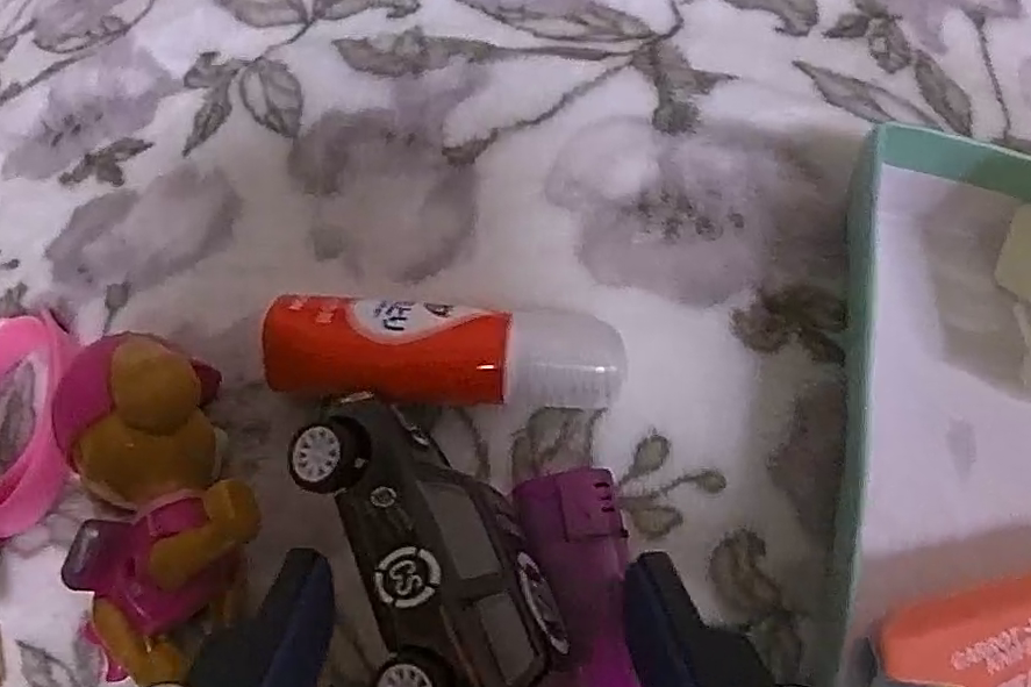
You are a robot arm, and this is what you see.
Operator: If this photo were rotated 90 degrees counterclockwise, would the orange tube be below or above the orange bus-shaped toy?
Robot: below
Operator: Going straight to the dog figurine from the orange tube, does the wrist move toward the image's left or right side?
Robot: left
Operator: To tow the dog figurine toward the nearer side edge of the picture, do you pull it right?
Robot: no
Operator: A puck slides from the orange bus-shaped toy horizontally toward the left border of the image. Will it go over the image's central vertical line?
Robot: yes
